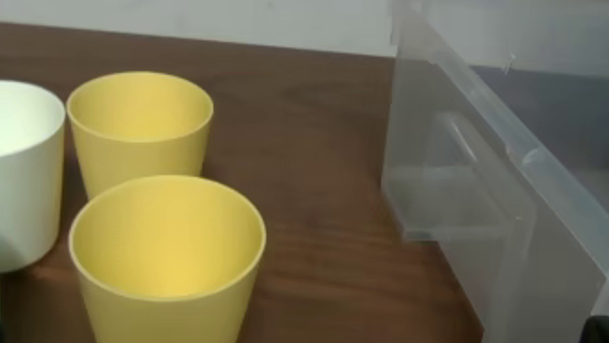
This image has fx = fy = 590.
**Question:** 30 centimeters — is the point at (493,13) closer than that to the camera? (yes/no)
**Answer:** no

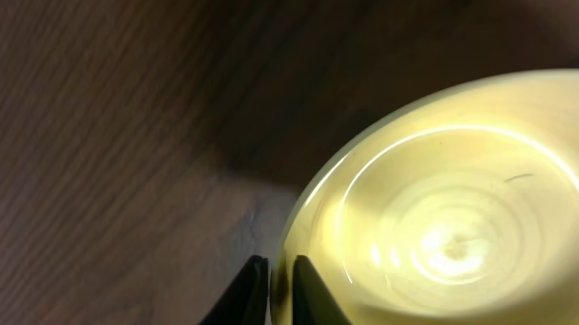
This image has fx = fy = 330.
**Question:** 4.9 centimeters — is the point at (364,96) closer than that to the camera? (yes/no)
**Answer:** no

